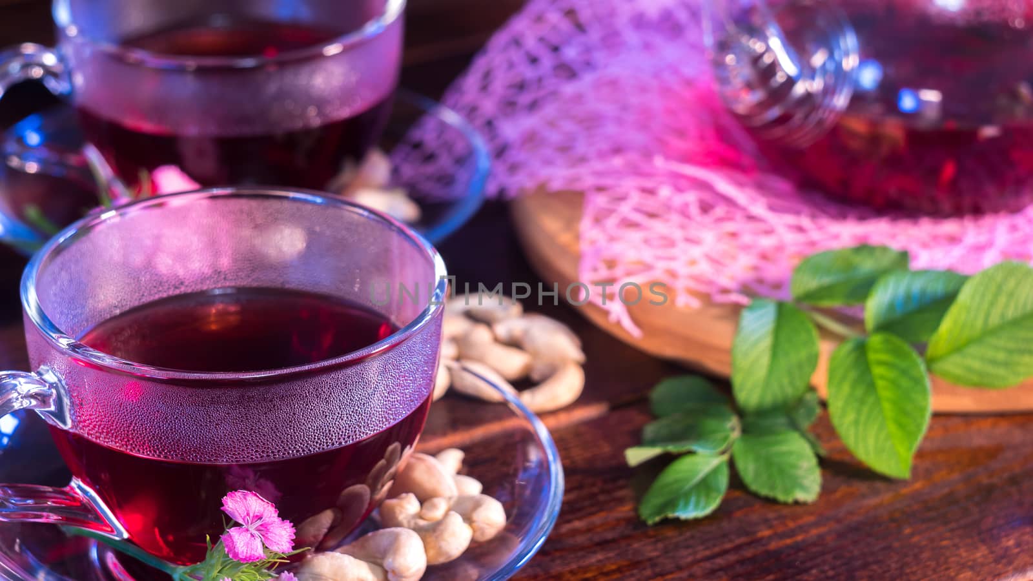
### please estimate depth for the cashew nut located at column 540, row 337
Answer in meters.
0.475 m.

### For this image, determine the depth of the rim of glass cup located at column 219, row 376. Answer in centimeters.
33.6 cm.

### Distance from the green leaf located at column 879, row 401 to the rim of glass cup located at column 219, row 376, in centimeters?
17.0 cm.

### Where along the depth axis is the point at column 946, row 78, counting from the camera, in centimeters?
50.7 cm.

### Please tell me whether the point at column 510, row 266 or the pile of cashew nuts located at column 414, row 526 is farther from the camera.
The point at column 510, row 266.

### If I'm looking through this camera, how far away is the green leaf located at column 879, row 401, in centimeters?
42.8 cm.

